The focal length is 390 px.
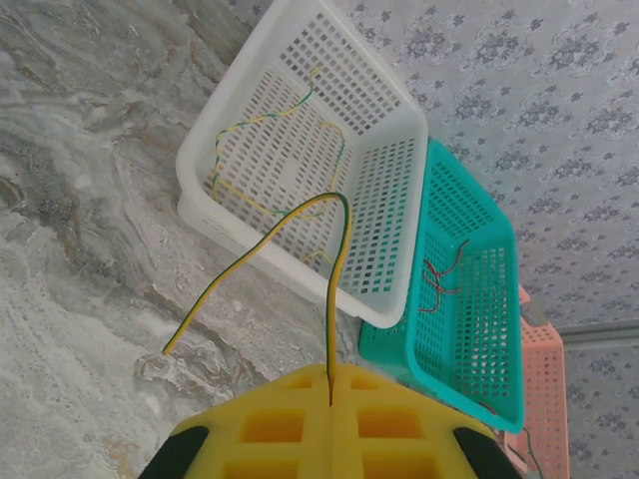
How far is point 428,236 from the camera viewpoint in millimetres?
681

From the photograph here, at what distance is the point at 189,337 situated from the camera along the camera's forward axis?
13.93 inches

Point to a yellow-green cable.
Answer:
[291, 214]

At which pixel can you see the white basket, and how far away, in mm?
(399, 114), 564 mm

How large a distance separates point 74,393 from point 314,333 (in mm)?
241

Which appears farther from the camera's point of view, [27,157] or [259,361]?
[259,361]

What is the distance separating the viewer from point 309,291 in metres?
0.42

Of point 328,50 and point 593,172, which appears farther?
point 593,172

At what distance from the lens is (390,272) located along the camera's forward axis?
436 mm

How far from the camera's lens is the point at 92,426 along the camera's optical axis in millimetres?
286

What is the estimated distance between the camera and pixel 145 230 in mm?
353

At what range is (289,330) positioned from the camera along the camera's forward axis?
0.43m

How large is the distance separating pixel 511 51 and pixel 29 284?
1.822ft

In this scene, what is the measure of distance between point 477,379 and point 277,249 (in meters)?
0.42

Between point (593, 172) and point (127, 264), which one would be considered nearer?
point (127, 264)

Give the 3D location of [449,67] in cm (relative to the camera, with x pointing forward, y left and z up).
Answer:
(51.4, -16.6, 22.8)

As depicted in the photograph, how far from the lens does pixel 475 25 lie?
1.527ft

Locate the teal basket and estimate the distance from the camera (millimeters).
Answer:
(469, 340), 611 millimeters

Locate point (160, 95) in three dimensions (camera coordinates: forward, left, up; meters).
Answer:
(0.402, 0.169, 0.150)

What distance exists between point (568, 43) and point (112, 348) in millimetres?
574
